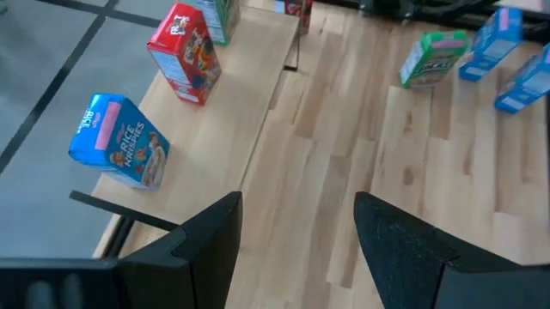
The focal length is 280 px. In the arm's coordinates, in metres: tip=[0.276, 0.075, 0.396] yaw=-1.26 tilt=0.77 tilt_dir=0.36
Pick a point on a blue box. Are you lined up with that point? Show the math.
Blue box: pixel (119, 141)
Where the gripper would land, going straight down: (295, 264)
Error right in the image ≈ -0.187 m
Error up in the image ≈ 0.109 m
Image right, in the arm's axes = (cos(yaw), sin(yaw)) = (cos(-1.26), sin(-1.26)) = (0.306, -0.952)
Image up, in the arm's axes = (-sin(yaw), cos(yaw)) = (0.952, 0.306)
Move = error right × image right + error up × image up = -0.187 × (0.306, -0.952) + 0.109 × (0.952, 0.306) = (0.047, 0.211) m
New position = tip + move = (0.276, 0.075) + (0.047, 0.211) = (0.323, 0.286) m
Distance to move = √(0.047² + 0.211²) = 0.216 m
Lined up (within 0.02 m)? 0.216 ≥ 0.02, so no
